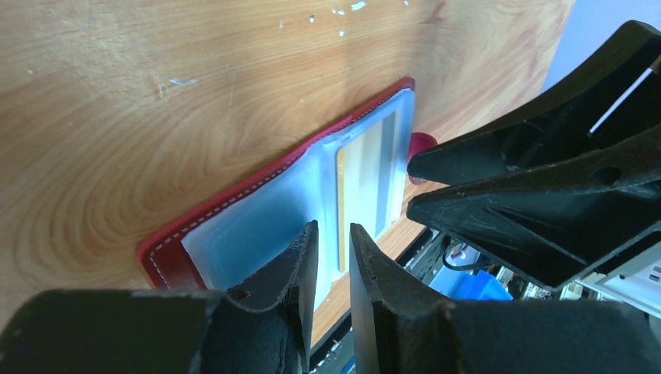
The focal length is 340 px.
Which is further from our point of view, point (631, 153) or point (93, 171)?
point (631, 153)

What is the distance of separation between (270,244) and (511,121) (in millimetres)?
132

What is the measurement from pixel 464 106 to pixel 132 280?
0.27m

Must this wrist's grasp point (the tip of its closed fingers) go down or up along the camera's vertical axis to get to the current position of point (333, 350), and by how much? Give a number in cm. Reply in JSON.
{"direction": "down", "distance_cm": 11.4}

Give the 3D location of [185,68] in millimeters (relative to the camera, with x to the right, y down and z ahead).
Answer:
(-40, -32, 89)

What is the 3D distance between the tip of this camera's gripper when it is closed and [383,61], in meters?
0.08

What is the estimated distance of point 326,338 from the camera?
26.7cm

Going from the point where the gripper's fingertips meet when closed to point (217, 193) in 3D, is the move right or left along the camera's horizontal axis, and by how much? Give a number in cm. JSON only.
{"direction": "left", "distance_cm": 3.9}

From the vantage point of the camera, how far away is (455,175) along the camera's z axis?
0.19 m

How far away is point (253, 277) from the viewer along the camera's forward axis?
8.6 centimetres

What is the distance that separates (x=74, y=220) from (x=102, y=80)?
35mm

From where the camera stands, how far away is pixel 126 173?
0.09 m

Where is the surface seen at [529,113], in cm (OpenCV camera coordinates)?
(9.6, -3.8, 16.6)

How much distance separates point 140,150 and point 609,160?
0.16 metres

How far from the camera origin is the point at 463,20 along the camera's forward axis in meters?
0.22

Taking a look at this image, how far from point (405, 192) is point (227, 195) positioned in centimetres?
16.8

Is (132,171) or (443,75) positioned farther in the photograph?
(443,75)

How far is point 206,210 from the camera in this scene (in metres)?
0.11

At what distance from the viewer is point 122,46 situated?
2.96 inches

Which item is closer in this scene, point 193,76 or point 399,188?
point 193,76

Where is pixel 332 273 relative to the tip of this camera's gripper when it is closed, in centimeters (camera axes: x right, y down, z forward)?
(-0.1, 3.1, 4.8)

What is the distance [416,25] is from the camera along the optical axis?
0.17 m

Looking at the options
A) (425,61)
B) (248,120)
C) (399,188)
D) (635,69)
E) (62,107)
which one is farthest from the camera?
(399,188)

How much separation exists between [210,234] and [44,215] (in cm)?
4.4

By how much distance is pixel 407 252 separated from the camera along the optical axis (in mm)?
349

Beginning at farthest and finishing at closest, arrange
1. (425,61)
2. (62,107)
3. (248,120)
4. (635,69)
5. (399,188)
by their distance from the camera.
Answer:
(399,188) → (425,61) → (635,69) → (248,120) → (62,107)

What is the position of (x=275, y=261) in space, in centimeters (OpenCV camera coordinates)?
(-1.8, 2.1, 9.8)
